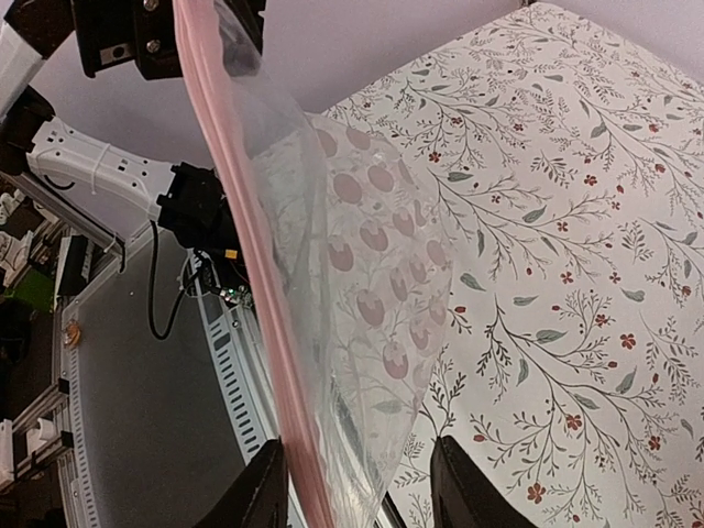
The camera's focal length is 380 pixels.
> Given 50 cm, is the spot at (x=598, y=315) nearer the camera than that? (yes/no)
yes
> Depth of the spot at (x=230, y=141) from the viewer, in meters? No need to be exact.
about 0.08 m
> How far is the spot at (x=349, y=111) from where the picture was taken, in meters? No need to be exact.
about 0.60 m
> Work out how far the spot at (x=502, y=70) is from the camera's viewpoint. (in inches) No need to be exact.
about 21 in
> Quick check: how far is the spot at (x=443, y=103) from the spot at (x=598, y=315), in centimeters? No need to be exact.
about 38 cm
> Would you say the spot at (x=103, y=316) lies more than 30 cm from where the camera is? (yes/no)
yes
